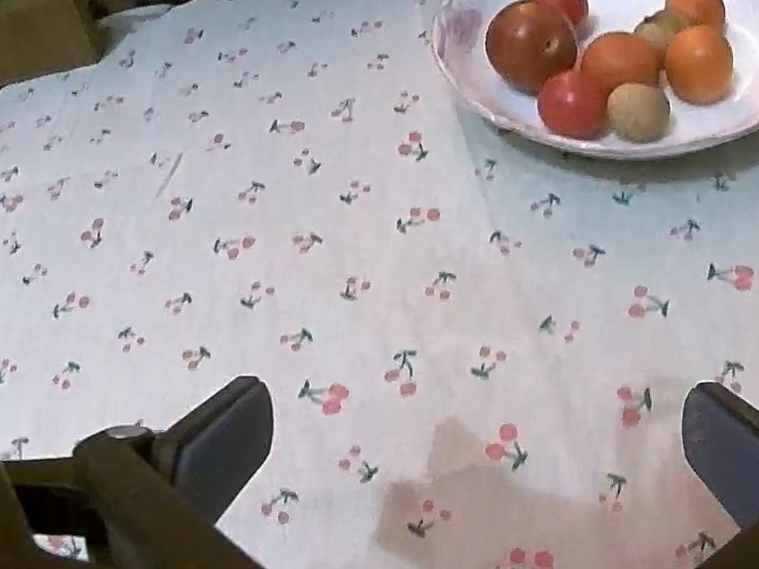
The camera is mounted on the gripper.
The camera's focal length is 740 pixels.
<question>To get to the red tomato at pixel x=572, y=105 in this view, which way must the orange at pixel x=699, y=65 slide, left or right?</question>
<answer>left</answer>
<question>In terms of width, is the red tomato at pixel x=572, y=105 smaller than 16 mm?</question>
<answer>no</answer>
